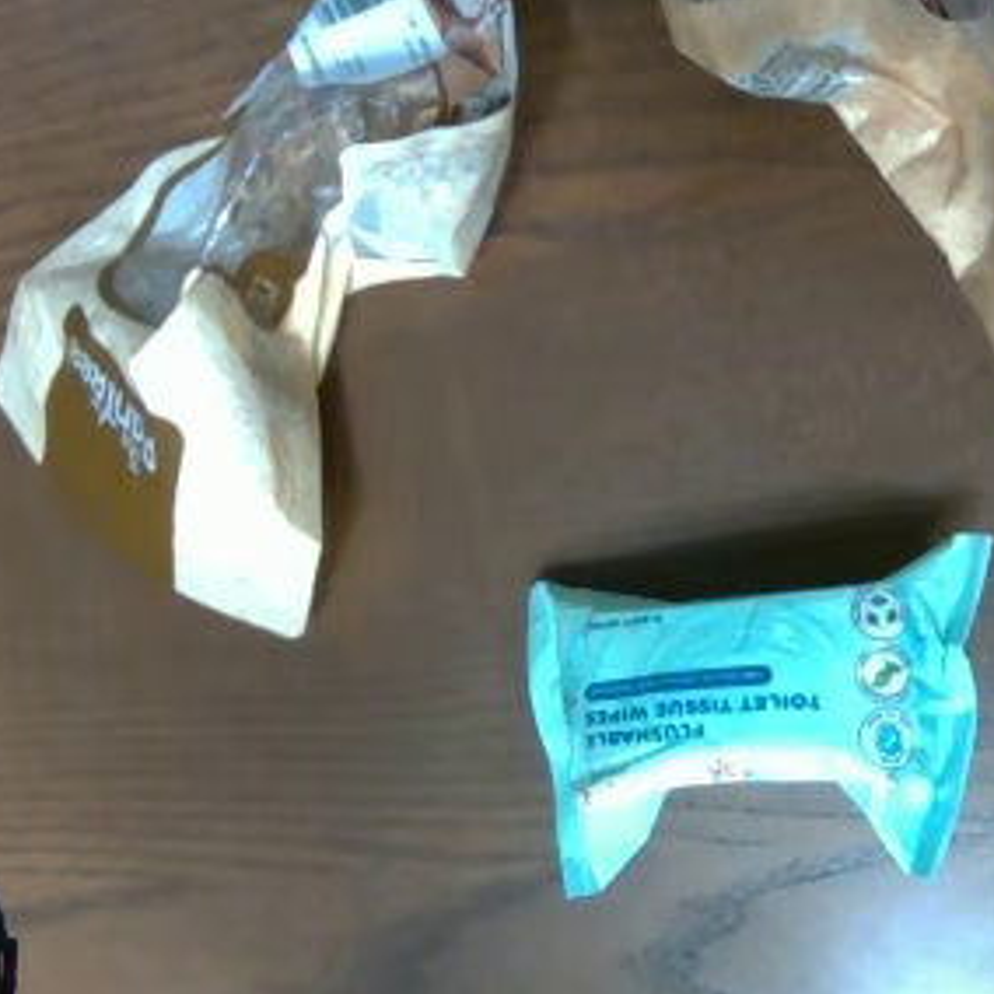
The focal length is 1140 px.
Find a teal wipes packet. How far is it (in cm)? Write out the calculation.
Position in the image: (796, 687)
Edge pixels: (539, 730), (976, 703)
Apparent size = √((976 - 539)² + (730 - 703)²) = 438 px
Actual size ≈ 11.2 cm
Distance from the camera = focal length × actual size / apparent size = 1140 × 11.2 / 438 = 29.2 cm
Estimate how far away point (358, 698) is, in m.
0.359
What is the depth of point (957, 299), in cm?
30.7
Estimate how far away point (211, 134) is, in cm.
36.9
